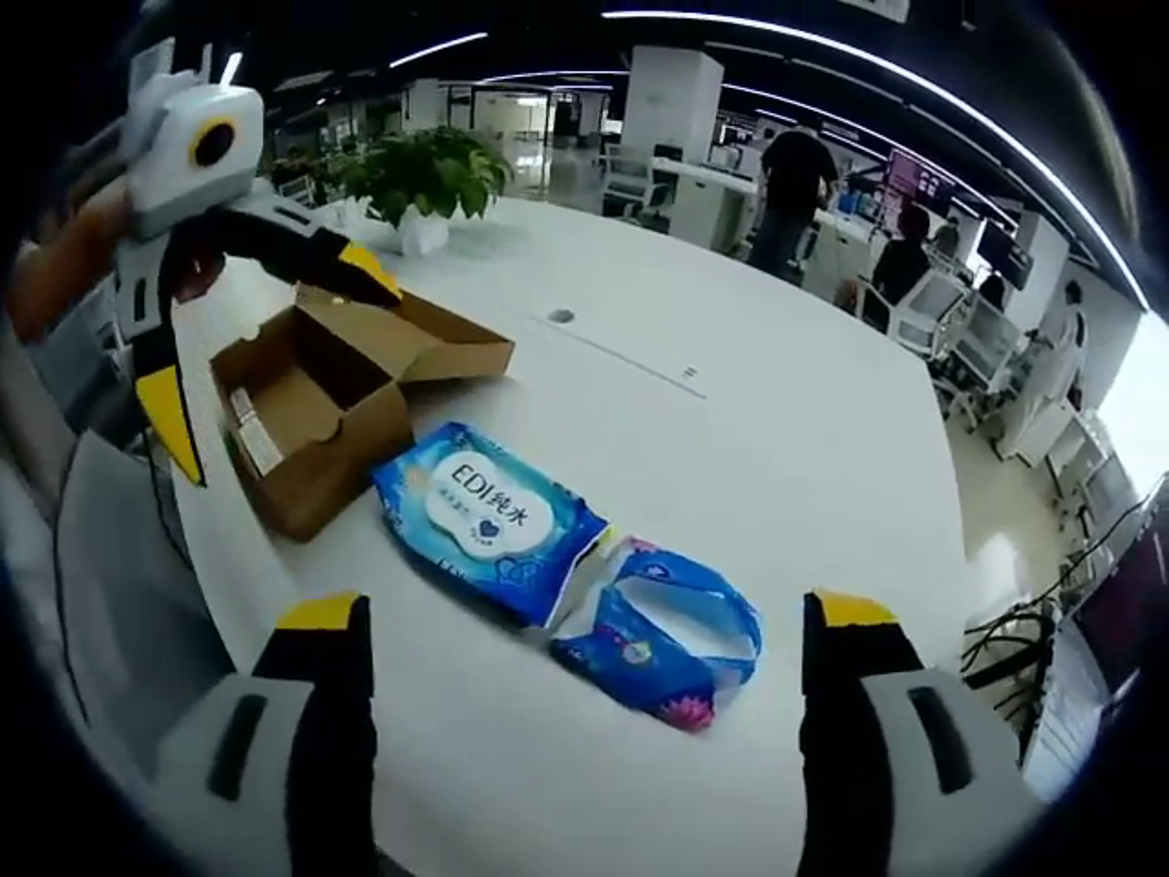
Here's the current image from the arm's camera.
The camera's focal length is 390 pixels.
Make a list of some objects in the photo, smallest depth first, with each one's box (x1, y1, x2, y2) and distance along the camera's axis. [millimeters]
- blue wet wipes pack: [550, 539, 762, 731]; 207 mm
- blue wet wipes pack: [373, 422, 608, 627]; 273 mm
- brown cardboard box: [212, 287, 513, 541]; 397 mm
- white desk: [175, 199, 972, 877]; 445 mm
- green potted plant: [338, 128, 511, 254]; 586 mm
- white desk: [815, 208, 873, 245]; 2226 mm
- white desk: [652, 157, 758, 254]; 2576 mm
- white office chair: [603, 144, 670, 217]; 2772 mm

